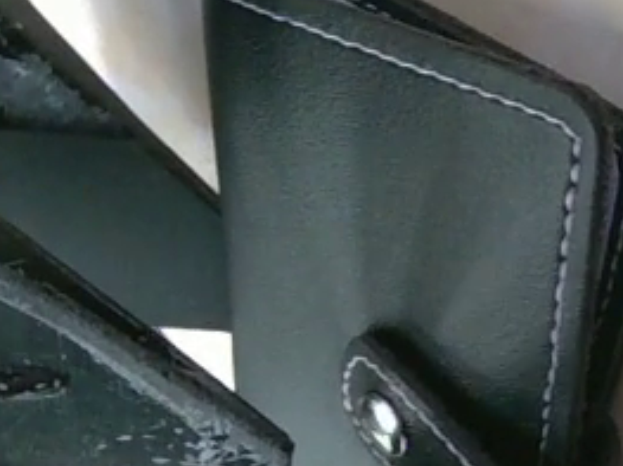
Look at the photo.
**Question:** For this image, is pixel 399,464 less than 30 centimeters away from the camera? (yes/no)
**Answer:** yes

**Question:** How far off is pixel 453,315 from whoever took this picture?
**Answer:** 13.2 centimeters

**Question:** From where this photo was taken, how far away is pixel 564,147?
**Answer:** 10.9 centimeters

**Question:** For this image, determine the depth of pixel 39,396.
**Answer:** 13.8 centimeters

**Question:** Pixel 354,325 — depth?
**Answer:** 15.1 centimeters

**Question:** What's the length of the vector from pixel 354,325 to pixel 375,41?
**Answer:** 4.3 centimeters

